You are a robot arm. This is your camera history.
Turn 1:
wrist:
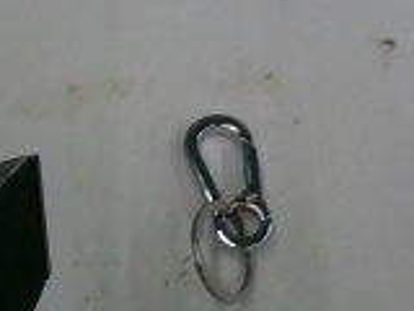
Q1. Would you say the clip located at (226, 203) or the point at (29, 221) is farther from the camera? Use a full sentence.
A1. Comparing the point at (29, 221) and the clip located at (226, 203), the more distant object is the clip located at (226, 203).

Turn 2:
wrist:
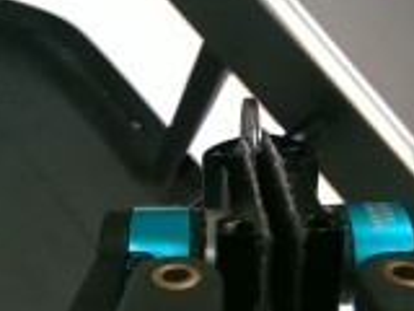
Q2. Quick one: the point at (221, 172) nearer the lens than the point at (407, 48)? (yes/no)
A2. Yes

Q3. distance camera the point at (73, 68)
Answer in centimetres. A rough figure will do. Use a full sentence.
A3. Looking through the camera, the point at (73, 68) is about 31 cm away.

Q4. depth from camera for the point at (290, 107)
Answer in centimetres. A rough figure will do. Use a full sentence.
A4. The point at (290, 107) appears at a camera distance of 13 cm.

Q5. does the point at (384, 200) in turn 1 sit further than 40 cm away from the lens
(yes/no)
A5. No

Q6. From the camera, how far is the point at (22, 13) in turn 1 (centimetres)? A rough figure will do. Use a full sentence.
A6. The point at (22, 13) in turn 1 sits 21 cm from the camera.

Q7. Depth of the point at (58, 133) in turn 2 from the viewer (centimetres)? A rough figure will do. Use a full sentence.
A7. The depth of the point at (58, 133) in turn 2 is 30 cm.

